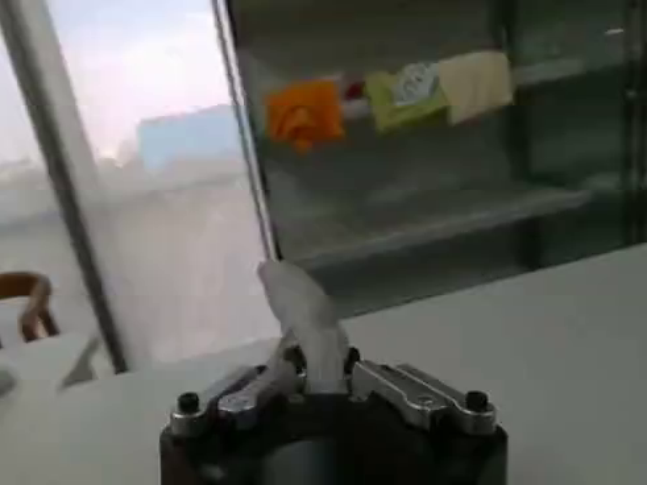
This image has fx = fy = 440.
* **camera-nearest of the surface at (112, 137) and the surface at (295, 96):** The surface at (295, 96).
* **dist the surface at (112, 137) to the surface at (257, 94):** 58 centimeters.
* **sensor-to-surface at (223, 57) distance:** 148 centimeters.
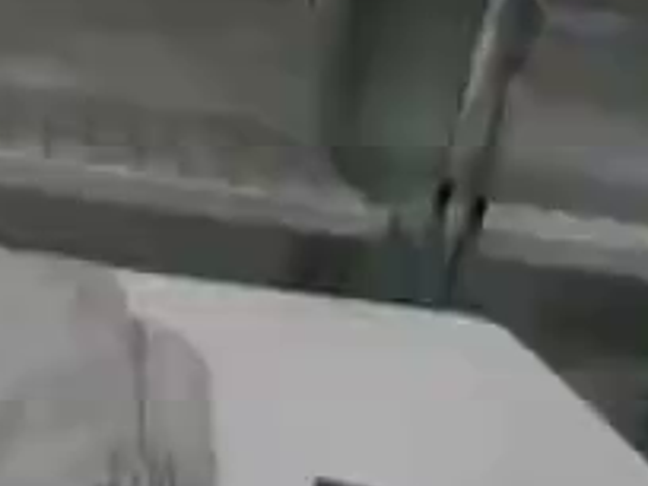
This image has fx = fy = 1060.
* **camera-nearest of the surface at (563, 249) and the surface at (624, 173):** The surface at (563, 249).
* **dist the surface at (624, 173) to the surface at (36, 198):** 94 centimeters.
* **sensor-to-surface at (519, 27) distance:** 120 centimeters.
